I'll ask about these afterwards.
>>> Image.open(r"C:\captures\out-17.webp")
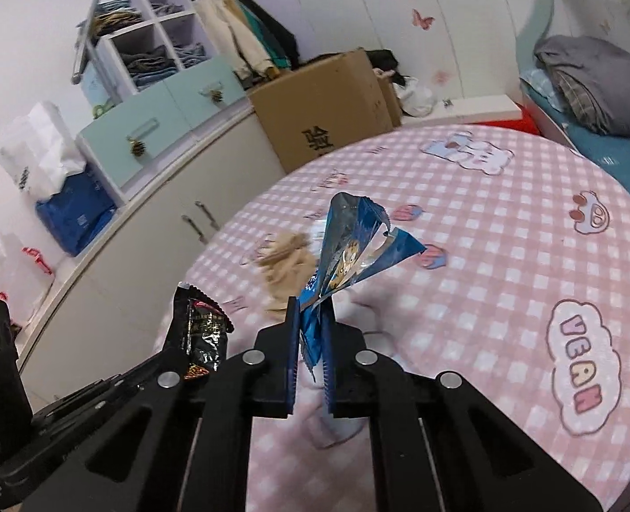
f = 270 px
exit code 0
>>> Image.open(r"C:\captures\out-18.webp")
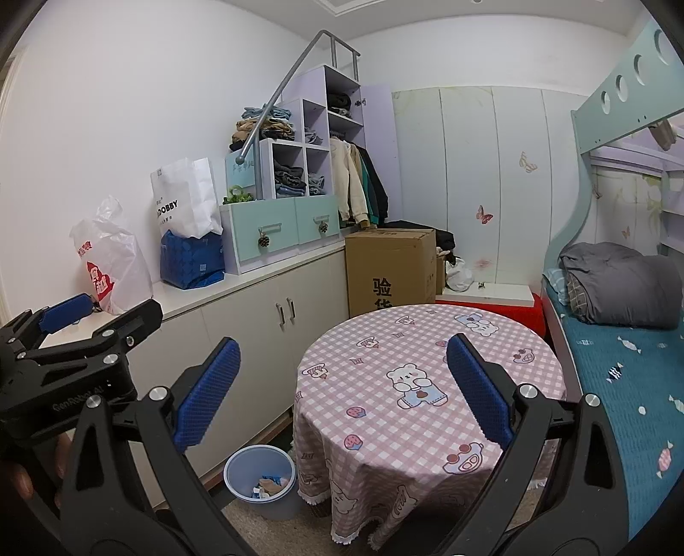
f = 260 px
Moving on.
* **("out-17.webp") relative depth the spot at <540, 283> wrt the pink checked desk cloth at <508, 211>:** -5.8 centimeters.
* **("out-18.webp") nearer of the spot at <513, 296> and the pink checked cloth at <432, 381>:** The pink checked cloth at <432, 381>.
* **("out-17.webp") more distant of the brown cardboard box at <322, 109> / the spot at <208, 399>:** The brown cardboard box at <322, 109>.
